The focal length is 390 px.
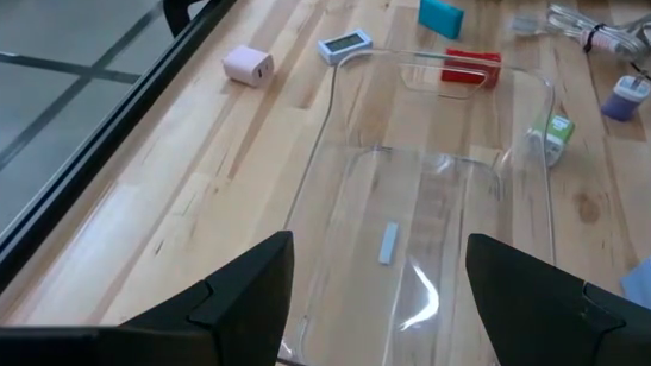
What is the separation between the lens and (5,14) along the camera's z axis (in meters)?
2.60

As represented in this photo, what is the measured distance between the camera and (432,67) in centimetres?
48.5

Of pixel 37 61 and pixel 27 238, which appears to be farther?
pixel 37 61

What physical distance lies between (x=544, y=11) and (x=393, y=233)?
0.44 m

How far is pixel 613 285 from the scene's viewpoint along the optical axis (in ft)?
0.99

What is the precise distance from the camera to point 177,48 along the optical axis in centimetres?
52.5

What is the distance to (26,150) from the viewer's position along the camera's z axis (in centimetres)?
181.5

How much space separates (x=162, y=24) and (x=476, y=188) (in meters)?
2.54

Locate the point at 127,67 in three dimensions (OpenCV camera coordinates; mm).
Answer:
(-1080, -635, 2170)

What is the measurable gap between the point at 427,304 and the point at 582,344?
0.848 feet

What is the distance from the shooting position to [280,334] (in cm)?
9.4

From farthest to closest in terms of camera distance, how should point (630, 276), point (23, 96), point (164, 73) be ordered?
point (23, 96) → point (164, 73) → point (630, 276)

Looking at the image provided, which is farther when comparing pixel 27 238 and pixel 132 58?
pixel 132 58

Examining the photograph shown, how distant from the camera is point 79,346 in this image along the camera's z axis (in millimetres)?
35

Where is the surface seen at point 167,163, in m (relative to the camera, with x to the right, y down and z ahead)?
(-0.167, -0.021, 0.416)

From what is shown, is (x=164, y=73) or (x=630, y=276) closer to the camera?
(x=630, y=276)

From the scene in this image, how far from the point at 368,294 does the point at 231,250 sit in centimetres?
12.8

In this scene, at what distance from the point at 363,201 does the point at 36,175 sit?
1.86 metres

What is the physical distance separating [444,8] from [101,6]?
2.82 metres

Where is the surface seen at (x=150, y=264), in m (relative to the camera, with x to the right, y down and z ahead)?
(-0.154, 0.072, 0.347)

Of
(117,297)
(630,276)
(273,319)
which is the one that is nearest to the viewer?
(273,319)

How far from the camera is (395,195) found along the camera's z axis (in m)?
0.37

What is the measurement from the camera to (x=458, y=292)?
0.31 meters
